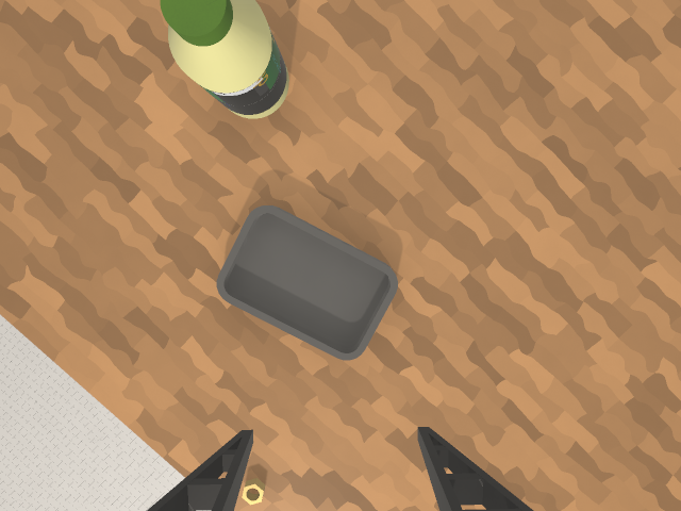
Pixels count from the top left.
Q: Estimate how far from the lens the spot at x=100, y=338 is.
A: 14.1 in
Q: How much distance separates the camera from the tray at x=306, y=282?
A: 13.7 in
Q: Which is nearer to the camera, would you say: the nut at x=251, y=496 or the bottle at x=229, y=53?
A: the bottle
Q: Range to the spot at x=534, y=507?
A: 14.6 in
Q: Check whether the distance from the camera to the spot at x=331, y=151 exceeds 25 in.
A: no
